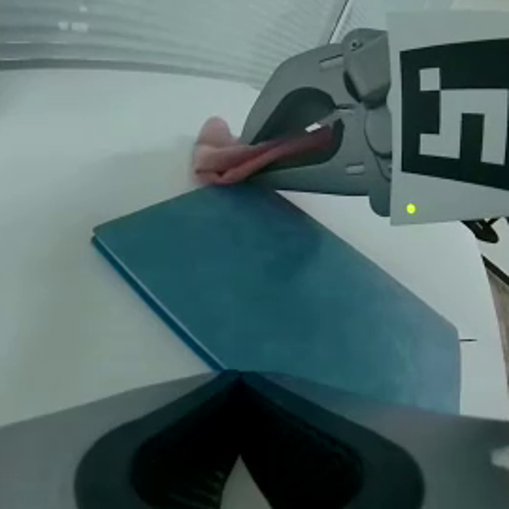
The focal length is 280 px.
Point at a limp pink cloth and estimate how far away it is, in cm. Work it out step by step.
Pixel: (223, 159)
Edge pixels: (195, 150), (310, 150)
Apparent size = 310 - 195 = 115 px
Physical size: about 9.0 cm
Distance from the camera = focal length * physical size / apparent size = 280 * 9.0 / 115 = 21.9 cm
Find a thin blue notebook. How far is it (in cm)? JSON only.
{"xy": [249, 279], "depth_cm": 15.6}
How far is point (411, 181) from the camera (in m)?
0.114
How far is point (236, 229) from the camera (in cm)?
18.6
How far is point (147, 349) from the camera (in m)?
0.114
